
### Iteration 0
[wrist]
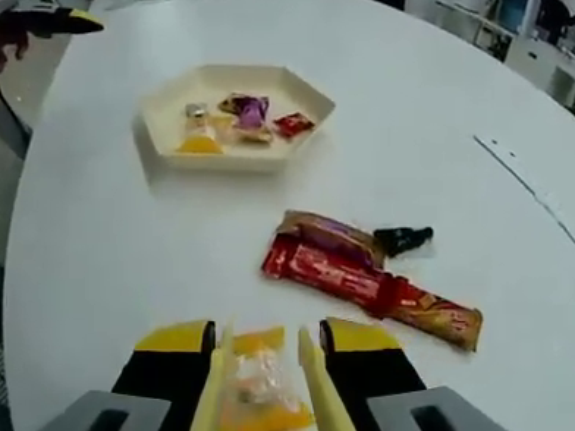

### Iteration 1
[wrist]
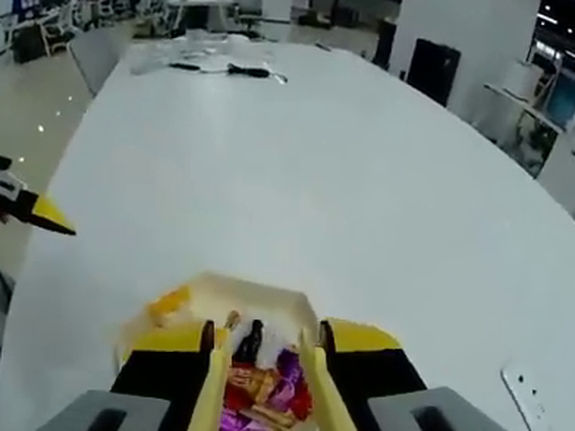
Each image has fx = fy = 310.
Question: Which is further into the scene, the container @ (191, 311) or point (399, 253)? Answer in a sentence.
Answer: Between the container @ (191, 311) and point (399, 253), the greater distance from the camera belongs to point (399, 253).

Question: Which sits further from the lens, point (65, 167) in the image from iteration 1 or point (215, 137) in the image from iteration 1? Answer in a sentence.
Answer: Of point (215, 137) in the image from iteration 1 and point (65, 167) in the image from iteration 1, the camera is farther from point (215, 137) in the image from iteration 1.

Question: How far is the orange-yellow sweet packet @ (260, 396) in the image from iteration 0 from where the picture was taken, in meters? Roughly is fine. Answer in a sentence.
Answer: The camera is separated from the orange-yellow sweet packet @ (260, 396) in the image from iteration 0 by 0.15 m.

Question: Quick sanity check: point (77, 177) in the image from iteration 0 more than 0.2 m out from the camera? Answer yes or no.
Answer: yes

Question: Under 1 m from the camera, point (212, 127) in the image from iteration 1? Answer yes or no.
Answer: yes

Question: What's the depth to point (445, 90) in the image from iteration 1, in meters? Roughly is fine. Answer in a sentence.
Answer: The scene depth at point (445, 90) in the image from iteration 1 is 2.25 m.

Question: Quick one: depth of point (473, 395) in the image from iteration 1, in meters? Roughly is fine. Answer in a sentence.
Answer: Relative to the camera, point (473, 395) in the image from iteration 1 sits at a depth of 0.28 m.

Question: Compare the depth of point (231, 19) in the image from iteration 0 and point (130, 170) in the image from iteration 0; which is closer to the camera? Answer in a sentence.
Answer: Looking at point (231, 19) in the image from iteration 0 and point (130, 170) in the image from iteration 0, the camera sits closer to point (130, 170) in the image from iteration 0.

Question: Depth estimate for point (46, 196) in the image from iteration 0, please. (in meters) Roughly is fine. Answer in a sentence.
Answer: Measured from the camera, point (46, 196) in the image from iteration 0 is 0.24 m away.

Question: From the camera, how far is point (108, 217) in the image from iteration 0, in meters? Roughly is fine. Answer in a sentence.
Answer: The camera sees point (108, 217) in the image from iteration 0 at a depth of 0.24 m.

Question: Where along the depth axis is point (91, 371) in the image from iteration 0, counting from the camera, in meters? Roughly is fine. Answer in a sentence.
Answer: The depth of point (91, 371) in the image from iteration 0 is 0.16 m.

